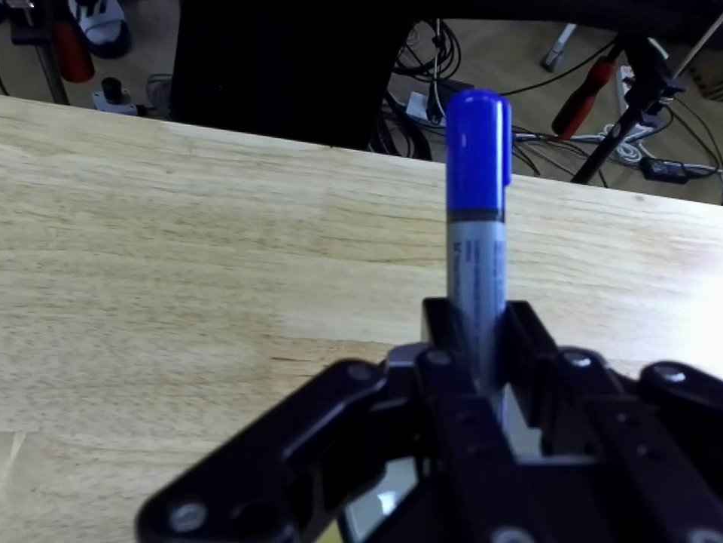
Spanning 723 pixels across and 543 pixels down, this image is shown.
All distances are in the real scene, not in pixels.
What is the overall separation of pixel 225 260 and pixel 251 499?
21.7 centimetres

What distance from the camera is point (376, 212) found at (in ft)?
1.10

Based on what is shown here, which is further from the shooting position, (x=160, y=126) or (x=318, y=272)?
(x=160, y=126)

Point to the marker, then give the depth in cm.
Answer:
(475, 261), 16.0 cm

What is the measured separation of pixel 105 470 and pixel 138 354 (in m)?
0.05

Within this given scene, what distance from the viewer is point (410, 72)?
1.43 meters

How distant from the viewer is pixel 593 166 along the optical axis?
556 mm

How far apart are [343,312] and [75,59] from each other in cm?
34.6

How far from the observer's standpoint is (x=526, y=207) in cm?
36.7

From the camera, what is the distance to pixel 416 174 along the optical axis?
0.36 metres

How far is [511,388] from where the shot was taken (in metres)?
0.16

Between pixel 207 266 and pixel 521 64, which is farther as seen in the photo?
pixel 521 64

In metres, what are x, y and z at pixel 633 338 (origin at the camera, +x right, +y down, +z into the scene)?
(0.163, 0.040, 0.326)

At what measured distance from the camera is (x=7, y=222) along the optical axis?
276 mm

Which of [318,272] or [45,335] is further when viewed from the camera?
[318,272]

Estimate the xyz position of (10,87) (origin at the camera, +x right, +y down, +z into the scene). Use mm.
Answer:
(-734, -386, 1185)

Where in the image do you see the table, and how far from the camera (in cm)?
[121,317], 26.1 cm

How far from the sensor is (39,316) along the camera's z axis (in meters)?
0.25

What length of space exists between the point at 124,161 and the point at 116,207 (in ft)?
0.11
